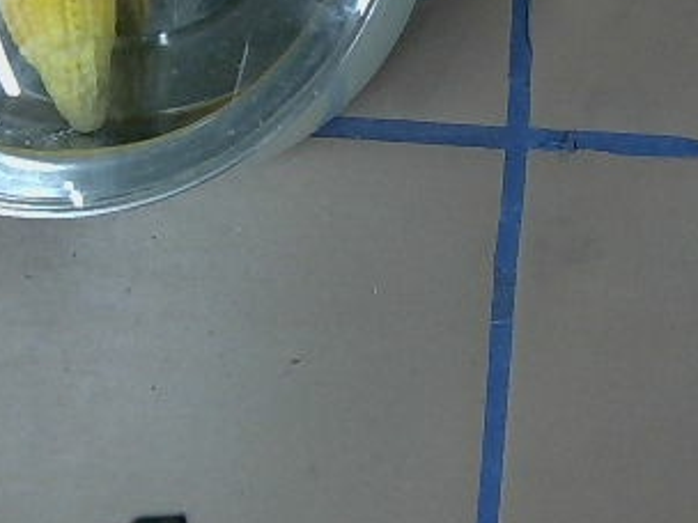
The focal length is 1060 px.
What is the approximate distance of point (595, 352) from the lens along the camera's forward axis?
480 millimetres

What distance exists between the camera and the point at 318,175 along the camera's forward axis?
0.477 m

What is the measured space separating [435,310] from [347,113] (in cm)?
9.7

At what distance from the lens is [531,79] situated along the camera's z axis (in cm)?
45.8

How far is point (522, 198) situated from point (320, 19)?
0.159 m

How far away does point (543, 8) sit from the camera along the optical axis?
451mm

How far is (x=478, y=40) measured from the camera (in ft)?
1.501

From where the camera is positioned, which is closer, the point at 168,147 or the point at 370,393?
the point at 168,147

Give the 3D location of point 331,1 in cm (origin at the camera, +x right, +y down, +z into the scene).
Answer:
(-0.6, -8.6, 34.5)

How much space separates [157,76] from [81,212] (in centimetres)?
7.5

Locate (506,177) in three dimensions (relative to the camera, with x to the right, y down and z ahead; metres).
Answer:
(0.070, -0.037, 0.468)

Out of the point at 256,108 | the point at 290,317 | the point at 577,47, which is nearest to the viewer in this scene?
the point at 256,108

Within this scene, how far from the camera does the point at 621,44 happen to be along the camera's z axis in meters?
0.450

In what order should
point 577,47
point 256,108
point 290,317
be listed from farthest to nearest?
point 290,317 > point 577,47 > point 256,108

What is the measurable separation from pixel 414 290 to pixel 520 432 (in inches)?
3.21

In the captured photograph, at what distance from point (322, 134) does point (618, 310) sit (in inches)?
6.10

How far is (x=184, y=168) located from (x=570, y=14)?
194 mm

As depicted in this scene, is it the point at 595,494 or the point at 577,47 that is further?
the point at 595,494

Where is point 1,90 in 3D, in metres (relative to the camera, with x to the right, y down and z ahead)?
(-0.126, -0.062, 0.392)

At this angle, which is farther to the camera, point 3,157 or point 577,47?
point 577,47

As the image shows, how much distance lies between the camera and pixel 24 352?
0.507 m

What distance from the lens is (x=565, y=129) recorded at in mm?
461

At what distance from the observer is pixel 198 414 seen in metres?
0.506
